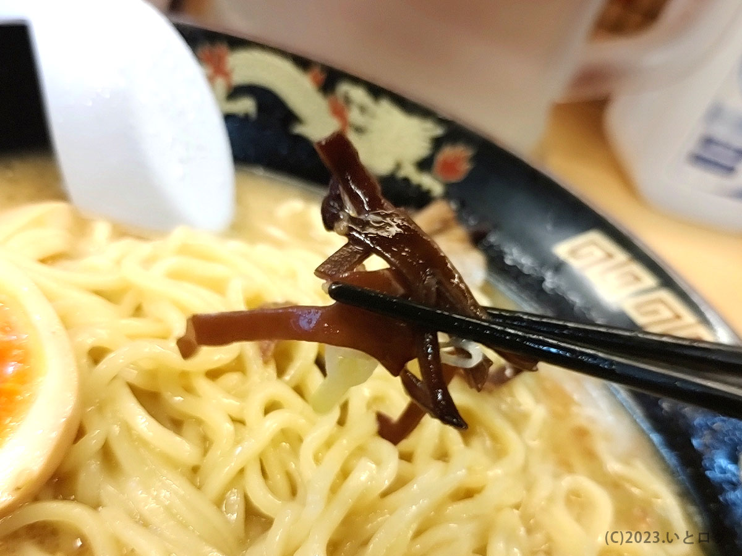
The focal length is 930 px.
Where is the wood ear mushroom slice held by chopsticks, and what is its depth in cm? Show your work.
Location: (364, 325)
Opposite edges: (316, 147), (480, 388)
Size in pixels = sqrt((480 - 316)^2 + (388 - 147)^2) = 292 px
Actual size ≈ 4.8 cm
Depth = focal length * actual size / size in pixels = 930 * 4.8 / 292 = 15.3 cm
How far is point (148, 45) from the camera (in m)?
0.223
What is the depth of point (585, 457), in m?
0.216
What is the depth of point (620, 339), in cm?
15.3
